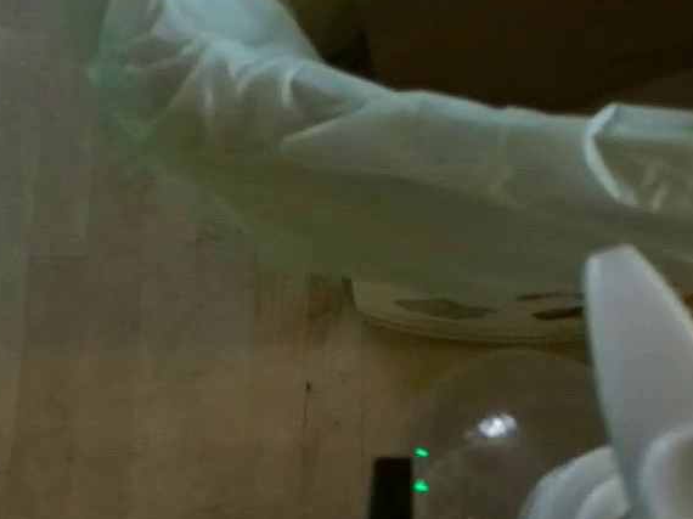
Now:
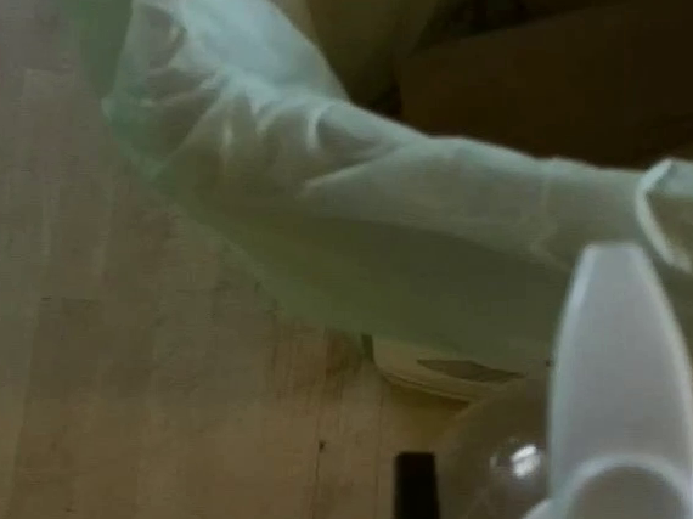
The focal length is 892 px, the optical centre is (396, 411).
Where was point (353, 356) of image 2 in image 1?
[334, 299]
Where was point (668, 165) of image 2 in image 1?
[613, 110]
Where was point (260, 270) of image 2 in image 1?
[244, 221]
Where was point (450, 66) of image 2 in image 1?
[414, 13]
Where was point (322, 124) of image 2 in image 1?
[295, 83]
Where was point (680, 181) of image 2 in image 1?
[624, 124]
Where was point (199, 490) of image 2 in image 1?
[193, 435]
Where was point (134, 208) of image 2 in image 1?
[113, 164]
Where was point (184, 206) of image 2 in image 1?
[170, 164]
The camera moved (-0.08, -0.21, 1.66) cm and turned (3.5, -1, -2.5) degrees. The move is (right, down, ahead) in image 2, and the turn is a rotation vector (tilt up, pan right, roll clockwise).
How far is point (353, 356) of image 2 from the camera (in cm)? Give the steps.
Same point in image 1: (334, 299)
Lens distortion: small
With the camera's turn undone = (334, 299) rotated by (-3.5, 1, 2.5) degrees = (354, 352)
Disparity in y = 352 - 356 = -4 px, too small to triangulate
Depth ≈ 36.0 cm
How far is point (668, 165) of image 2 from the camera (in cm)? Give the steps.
Same point in image 1: (613, 110)
Lens distortion: small
With the camera's turn undone = (613, 110) rotated by (-3.5, 1, 2.5) degrees = (637, 178)
Disparity in x = 637 - 668 = -31 px
Pixels from centre = 637 - 396 = 241 px
Depth = (focal length · move right - pixels from centre · move ahead) / disparity = (892 · (-0.08) - 241 · 1.66) / (-31) = (-71.36 - 400.06) / (-31) = -471.42 / (-31) = 15.2 cm
